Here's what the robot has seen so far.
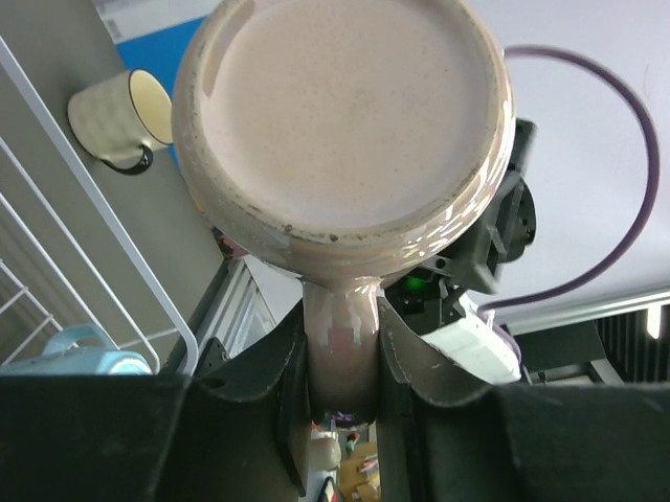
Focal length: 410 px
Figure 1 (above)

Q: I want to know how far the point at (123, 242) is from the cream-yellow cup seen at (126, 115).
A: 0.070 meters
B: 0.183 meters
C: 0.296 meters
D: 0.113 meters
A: B
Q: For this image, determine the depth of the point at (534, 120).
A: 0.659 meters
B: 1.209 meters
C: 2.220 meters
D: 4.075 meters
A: A
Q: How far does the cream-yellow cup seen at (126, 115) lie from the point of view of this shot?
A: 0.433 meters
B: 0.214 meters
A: A
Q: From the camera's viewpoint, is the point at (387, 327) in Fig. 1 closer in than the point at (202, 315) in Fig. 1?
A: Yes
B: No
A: A
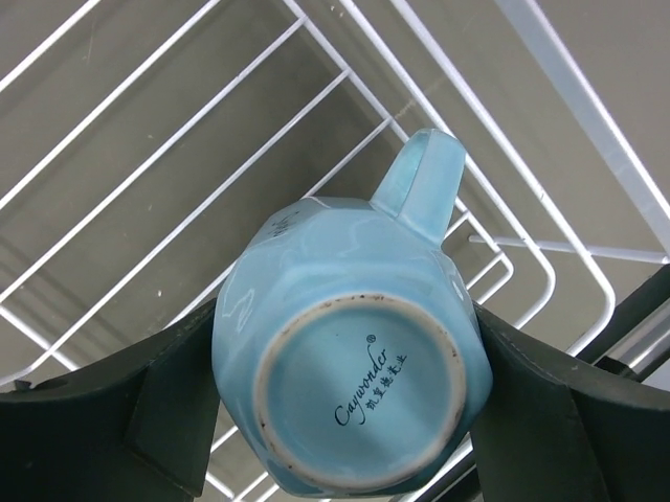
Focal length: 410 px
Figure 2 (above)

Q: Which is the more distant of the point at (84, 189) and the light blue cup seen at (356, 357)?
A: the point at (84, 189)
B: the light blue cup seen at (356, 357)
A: A
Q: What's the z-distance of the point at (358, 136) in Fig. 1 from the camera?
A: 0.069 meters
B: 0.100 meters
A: B
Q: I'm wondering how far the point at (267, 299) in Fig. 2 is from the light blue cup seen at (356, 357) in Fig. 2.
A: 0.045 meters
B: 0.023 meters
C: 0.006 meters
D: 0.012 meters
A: B
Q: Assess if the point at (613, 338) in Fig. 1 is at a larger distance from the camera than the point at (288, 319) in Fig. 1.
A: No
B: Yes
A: B
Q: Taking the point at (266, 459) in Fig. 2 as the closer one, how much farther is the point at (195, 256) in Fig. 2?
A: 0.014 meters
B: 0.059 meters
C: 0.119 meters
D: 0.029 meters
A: C
